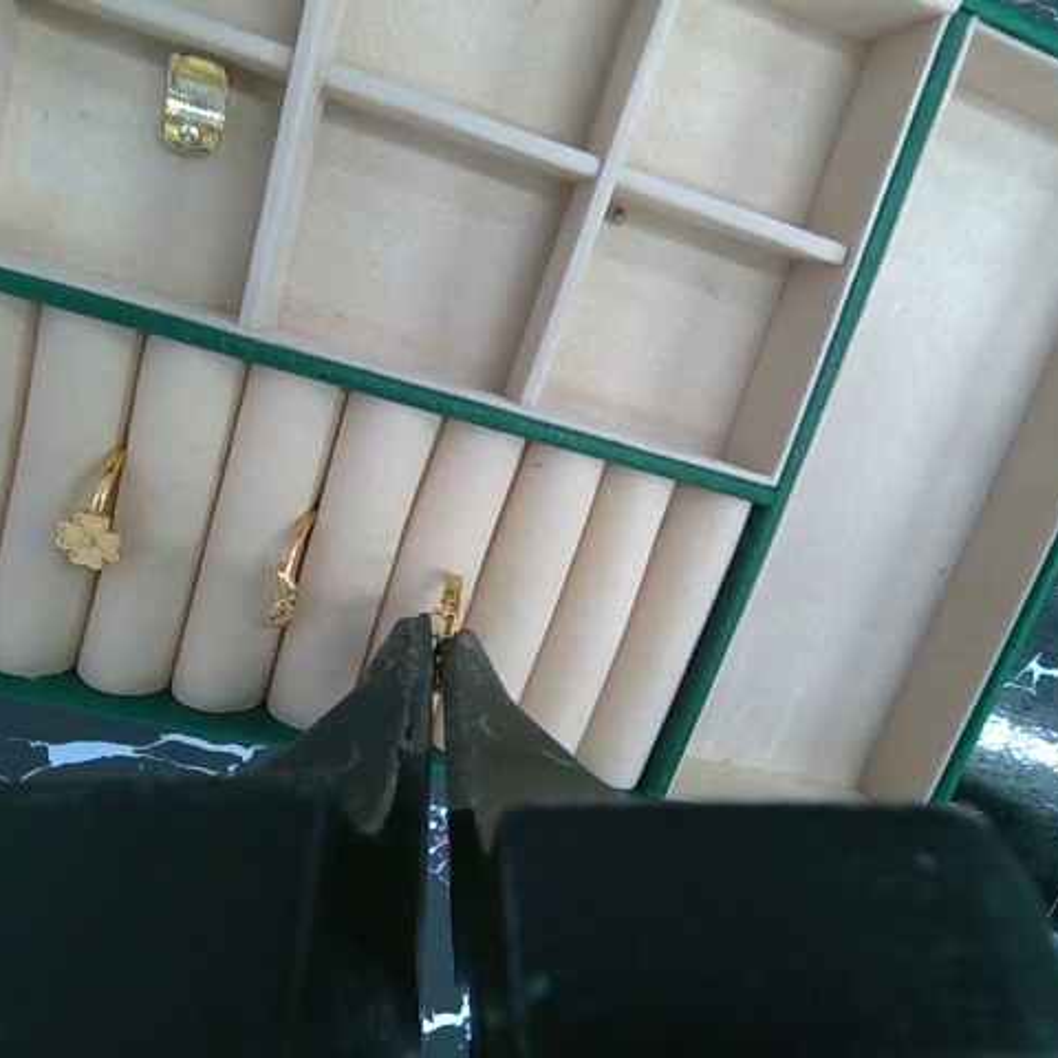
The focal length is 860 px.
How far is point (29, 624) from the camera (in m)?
0.143
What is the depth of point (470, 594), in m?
0.156
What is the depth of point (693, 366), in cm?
16.5
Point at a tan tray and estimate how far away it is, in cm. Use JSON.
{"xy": [984, 441], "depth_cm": 18.2}
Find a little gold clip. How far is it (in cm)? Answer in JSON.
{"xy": [195, 102], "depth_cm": 13.6}
